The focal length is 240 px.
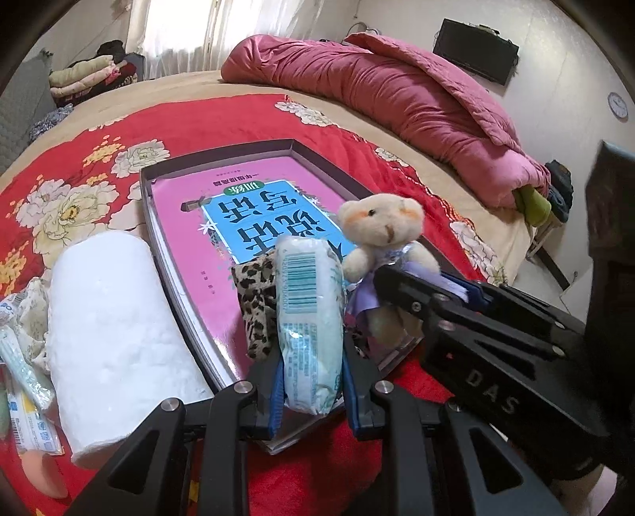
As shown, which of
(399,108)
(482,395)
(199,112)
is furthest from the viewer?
(399,108)

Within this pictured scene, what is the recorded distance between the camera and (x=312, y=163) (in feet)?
1.03

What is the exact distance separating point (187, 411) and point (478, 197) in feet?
2.04

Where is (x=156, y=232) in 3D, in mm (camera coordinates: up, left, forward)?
(43, 150, 193)

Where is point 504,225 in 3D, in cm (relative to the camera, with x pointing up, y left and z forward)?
(11.6, -42.2, 41.4)

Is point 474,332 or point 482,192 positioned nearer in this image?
point 474,332

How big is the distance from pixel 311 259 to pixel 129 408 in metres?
0.09

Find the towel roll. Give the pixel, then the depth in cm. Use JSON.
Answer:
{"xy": [115, 334], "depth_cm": 7.7}

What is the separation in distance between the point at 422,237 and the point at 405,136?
1.691 ft

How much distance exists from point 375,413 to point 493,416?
0.129 feet

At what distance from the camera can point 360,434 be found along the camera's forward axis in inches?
2.51

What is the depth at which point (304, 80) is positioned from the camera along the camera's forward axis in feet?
2.32

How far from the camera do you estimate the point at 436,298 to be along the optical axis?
0.10 m

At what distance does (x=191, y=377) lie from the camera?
89 millimetres

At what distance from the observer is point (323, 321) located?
9.3cm

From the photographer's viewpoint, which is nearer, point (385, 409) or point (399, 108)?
point (385, 409)

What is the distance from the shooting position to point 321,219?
0.26 m

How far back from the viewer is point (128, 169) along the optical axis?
0.878 feet

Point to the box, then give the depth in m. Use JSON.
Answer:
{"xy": [222, 167], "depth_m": 0.281}

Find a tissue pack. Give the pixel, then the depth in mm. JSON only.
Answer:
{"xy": [310, 318], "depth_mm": 94}
